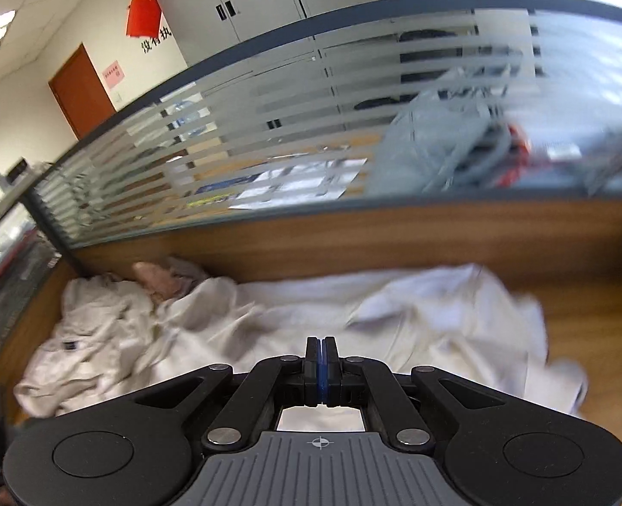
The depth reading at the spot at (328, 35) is 249 mm.
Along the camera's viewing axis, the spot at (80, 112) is 2108 mm out.
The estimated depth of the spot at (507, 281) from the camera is 351 mm.
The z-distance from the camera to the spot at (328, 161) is 349 mm.
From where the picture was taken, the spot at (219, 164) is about 385 mm away.
